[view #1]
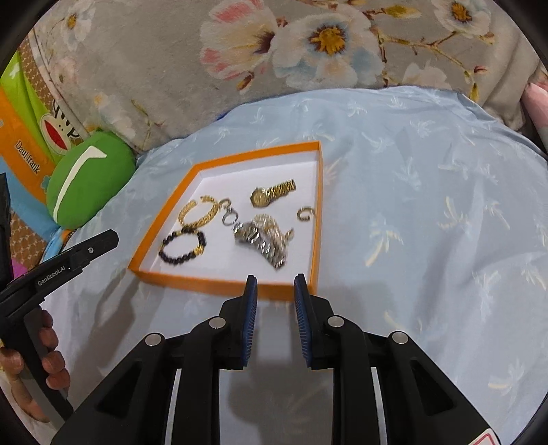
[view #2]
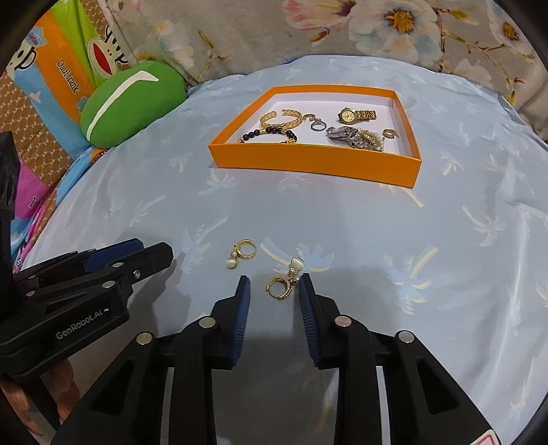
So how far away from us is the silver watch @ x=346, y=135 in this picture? About 20.0 cm
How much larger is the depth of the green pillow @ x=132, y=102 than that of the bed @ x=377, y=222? About 26.0 cm
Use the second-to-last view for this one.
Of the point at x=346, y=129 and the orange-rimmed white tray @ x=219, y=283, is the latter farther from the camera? No
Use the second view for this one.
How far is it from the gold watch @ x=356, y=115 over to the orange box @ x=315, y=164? About 12.6 cm
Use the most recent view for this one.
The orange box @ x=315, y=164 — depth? About 18.0 cm
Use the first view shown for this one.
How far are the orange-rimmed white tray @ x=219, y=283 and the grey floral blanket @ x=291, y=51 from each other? About 41.5 cm
